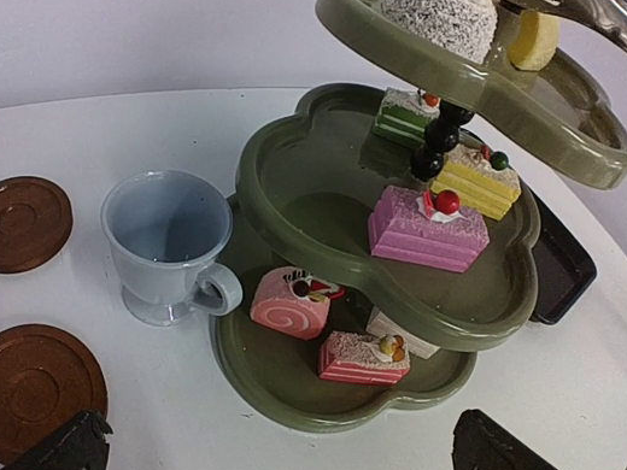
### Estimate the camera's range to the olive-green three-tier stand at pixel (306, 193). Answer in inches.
10.0 inches.

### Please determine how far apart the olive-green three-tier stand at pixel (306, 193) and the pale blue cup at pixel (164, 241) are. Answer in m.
0.127 meters.

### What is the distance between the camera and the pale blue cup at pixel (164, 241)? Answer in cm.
30.5 centimeters.

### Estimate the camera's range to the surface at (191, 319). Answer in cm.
31.2 centimeters.

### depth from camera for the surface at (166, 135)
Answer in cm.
45.2 centimeters.

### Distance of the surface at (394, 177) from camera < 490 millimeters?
Yep.

